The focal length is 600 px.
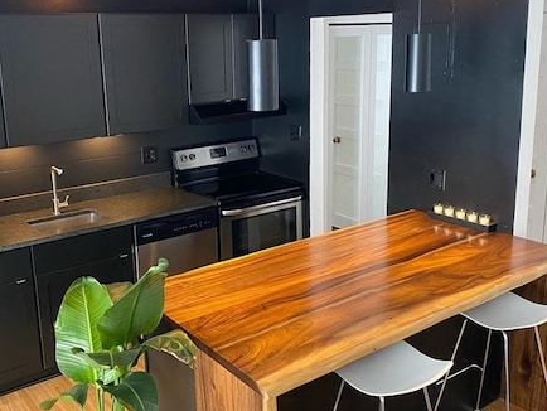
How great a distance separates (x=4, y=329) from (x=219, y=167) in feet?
6.47

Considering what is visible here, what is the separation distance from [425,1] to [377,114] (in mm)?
1631

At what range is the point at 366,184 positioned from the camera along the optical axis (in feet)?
16.9

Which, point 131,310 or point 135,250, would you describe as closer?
point 131,310

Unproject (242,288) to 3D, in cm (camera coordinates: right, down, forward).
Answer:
(-13, 33, 242)

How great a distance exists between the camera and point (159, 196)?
4124 mm

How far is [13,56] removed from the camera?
328 centimetres

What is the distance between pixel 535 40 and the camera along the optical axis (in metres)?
2.92

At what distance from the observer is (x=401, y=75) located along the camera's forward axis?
11.7 feet

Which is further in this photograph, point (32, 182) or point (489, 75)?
point (32, 182)

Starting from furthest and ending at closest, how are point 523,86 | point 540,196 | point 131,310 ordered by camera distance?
point 540,196 → point 523,86 → point 131,310

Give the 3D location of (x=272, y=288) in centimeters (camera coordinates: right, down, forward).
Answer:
(0, 33, 242)

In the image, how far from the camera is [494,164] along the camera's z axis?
10.3 feet

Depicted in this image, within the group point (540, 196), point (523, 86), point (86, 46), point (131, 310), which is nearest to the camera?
point (131, 310)

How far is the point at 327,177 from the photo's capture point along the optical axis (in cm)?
446

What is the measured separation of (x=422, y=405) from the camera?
294cm

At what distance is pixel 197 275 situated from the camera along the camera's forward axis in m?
2.55

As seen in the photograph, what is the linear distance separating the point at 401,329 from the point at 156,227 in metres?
2.00

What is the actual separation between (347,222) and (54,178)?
8.96 feet

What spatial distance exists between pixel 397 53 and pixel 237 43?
4.00ft

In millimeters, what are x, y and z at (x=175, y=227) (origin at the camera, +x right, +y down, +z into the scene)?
(-630, 141, 3821)

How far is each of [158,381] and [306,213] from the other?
2326 millimetres

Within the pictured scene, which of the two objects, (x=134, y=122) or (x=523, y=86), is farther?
(x=134, y=122)
